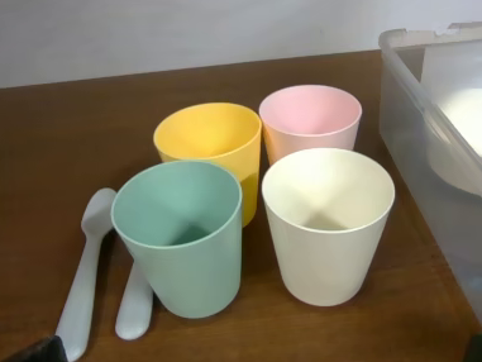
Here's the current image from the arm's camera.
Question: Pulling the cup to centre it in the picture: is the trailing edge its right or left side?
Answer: Right.

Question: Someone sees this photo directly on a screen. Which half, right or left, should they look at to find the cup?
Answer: Right.

